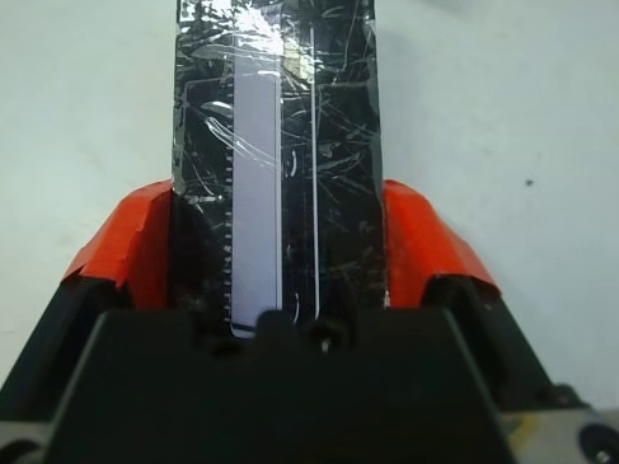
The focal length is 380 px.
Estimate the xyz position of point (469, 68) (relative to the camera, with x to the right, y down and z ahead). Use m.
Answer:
(0.053, -0.055, 0.133)

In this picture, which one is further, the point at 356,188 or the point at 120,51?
the point at 120,51

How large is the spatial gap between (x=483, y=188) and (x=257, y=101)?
3.01 inches

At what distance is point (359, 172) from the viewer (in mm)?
104

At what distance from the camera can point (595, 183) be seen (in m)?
0.128

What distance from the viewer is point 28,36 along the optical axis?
13.6 cm

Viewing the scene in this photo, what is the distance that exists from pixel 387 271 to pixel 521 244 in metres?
0.052

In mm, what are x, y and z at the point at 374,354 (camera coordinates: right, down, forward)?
(9, 17, 55)

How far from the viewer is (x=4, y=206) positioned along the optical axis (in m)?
0.128

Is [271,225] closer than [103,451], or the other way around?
[103,451]

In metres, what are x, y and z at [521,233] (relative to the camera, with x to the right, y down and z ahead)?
(0.066, 0.000, 0.126)

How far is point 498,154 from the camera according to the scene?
0.423 feet

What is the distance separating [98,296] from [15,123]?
10.3 cm

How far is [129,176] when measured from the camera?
0.428 ft

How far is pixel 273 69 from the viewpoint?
0.108 metres

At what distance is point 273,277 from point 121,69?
10.0 centimetres

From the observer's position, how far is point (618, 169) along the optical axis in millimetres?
129

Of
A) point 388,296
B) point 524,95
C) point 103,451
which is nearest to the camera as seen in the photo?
point 103,451

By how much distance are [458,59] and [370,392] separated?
12.2cm

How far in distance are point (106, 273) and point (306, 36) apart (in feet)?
0.273

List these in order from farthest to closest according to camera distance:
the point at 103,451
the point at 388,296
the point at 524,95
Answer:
the point at 524,95, the point at 388,296, the point at 103,451

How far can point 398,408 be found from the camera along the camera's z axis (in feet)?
0.160

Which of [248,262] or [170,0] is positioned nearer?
[248,262]
